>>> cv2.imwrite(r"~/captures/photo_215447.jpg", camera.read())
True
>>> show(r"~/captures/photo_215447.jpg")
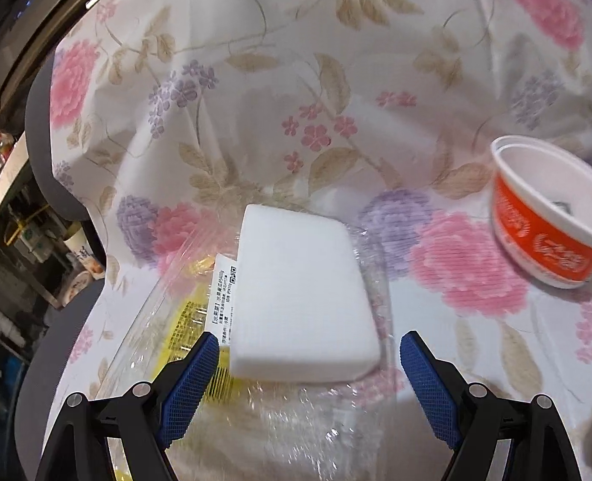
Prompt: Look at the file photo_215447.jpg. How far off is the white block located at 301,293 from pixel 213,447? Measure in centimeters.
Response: 8.6 cm

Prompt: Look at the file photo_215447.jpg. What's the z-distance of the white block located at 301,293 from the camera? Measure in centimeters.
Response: 12.4 cm

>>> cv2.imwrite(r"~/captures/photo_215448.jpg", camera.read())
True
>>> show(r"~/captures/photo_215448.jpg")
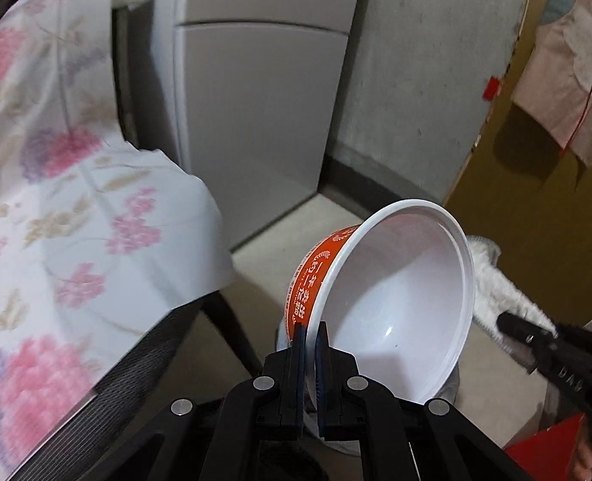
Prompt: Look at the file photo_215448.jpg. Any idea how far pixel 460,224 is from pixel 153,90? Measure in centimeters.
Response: 91.9 cm

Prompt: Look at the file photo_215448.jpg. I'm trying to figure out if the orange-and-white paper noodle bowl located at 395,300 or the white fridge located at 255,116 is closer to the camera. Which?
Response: the orange-and-white paper noodle bowl

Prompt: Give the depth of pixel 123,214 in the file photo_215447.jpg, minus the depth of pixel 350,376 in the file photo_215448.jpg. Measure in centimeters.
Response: 15.9 cm

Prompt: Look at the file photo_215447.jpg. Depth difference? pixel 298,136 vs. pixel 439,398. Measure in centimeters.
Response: 12.1 cm

